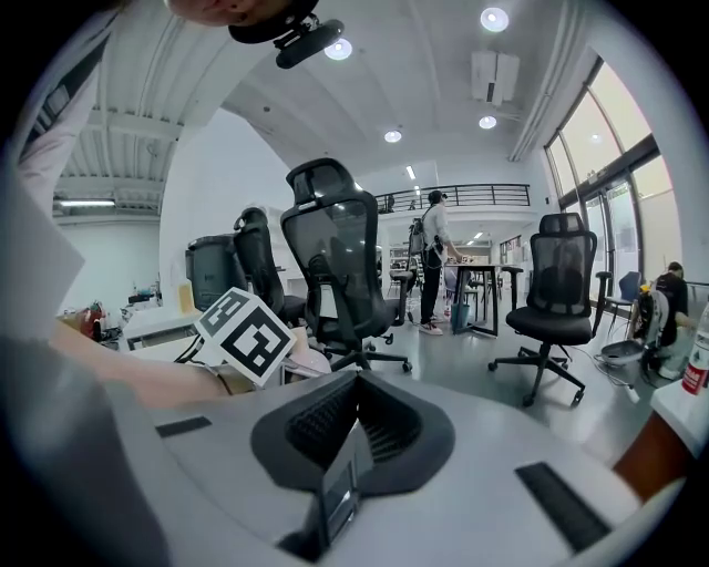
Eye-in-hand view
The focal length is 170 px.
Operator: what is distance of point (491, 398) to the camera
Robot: Around 27.0 in
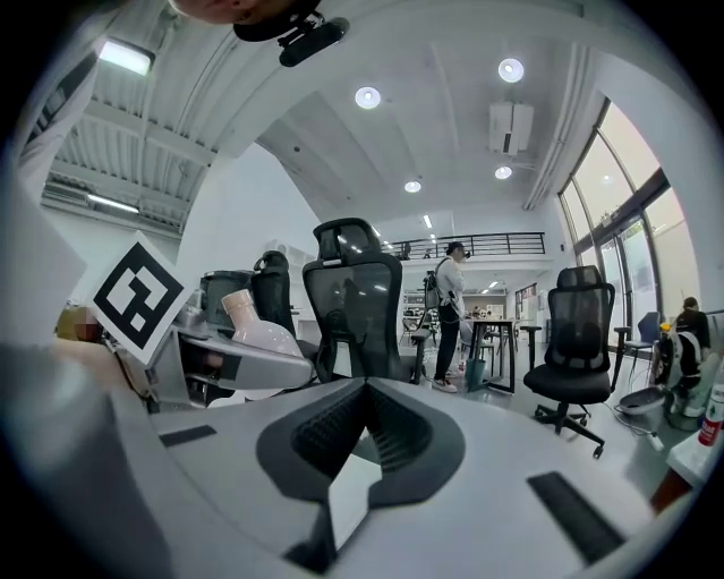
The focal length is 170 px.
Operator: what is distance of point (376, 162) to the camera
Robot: Around 184.3 in
